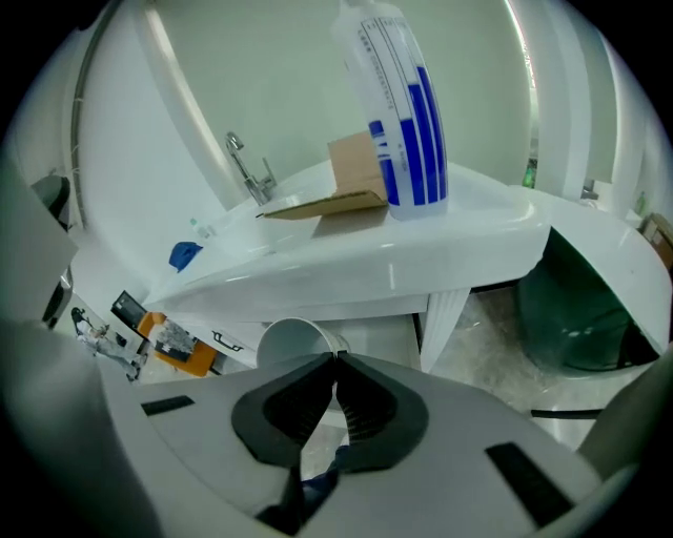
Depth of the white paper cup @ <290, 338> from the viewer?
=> 13.4 cm or so.
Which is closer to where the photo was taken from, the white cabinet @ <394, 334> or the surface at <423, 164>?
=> That's the surface at <423, 164>.
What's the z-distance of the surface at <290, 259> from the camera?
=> I'd estimate 11.7 cm.
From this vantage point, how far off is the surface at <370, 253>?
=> Roughly 9.2 cm.
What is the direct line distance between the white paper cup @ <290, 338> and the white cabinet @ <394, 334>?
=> approx 25.2 cm
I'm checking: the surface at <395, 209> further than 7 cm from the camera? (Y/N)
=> Y
